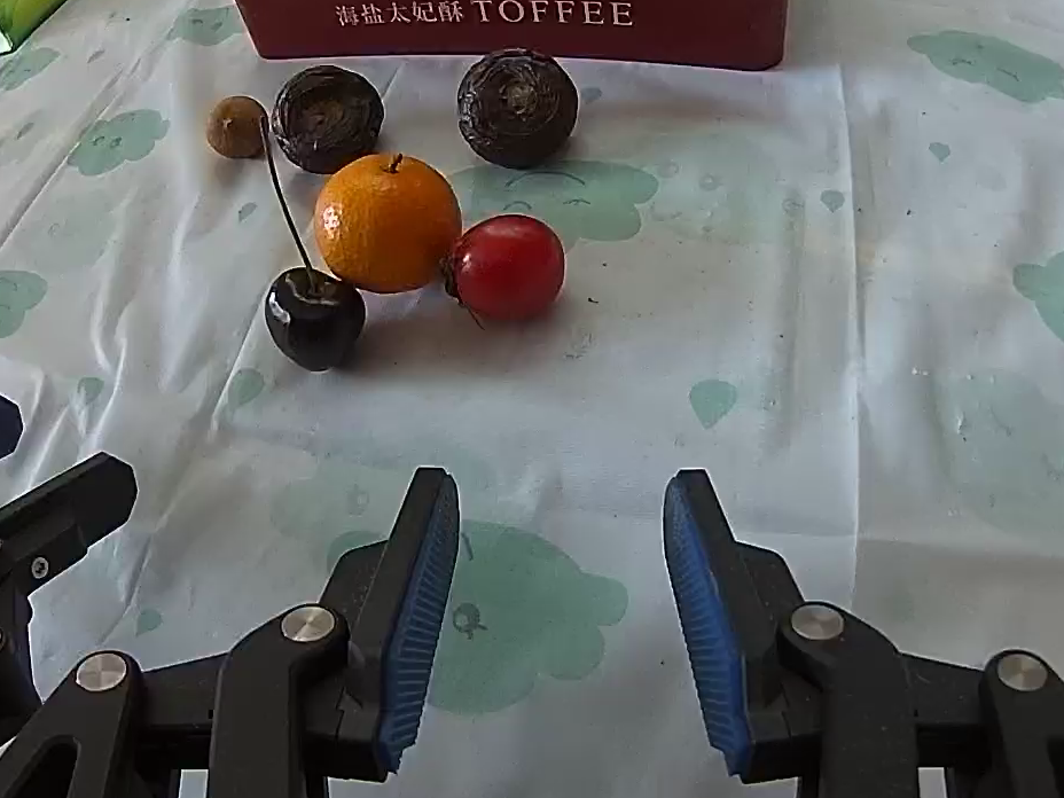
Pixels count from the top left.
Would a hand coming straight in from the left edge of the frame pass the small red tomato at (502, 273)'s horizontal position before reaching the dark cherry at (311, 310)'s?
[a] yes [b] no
b
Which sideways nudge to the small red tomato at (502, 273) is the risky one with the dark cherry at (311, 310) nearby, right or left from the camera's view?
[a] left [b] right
a
